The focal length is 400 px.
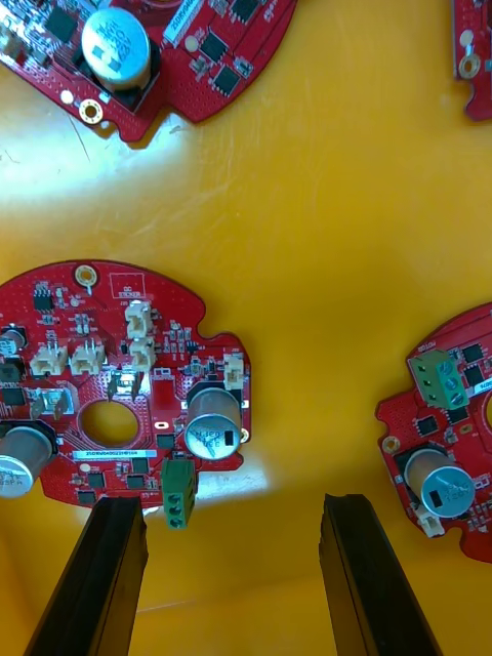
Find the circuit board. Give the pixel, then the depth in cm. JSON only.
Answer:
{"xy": [173, 337], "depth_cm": 11.9}

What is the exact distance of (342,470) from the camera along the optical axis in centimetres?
14.5

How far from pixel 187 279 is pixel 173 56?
0.063 metres

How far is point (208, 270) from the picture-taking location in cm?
12.8

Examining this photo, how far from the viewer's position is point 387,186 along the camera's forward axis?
12.4 centimetres

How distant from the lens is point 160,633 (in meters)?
0.147

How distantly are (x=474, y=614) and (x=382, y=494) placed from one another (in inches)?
1.73

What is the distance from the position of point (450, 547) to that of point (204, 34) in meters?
0.188

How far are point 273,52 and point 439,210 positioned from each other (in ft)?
0.226

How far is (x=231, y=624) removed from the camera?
0.146 meters

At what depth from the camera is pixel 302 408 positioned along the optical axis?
0.139 m

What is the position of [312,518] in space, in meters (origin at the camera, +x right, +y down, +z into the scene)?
(0.028, 0.074, 0.148)

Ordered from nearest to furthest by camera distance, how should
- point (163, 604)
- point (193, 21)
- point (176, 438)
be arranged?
1. point (193, 21)
2. point (176, 438)
3. point (163, 604)

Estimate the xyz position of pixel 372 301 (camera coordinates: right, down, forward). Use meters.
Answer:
(0.045, -0.005, 0.132)

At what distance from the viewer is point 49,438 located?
129 millimetres

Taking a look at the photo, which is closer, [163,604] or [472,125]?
[472,125]

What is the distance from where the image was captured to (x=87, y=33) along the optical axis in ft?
0.302

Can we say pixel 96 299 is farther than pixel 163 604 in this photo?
No
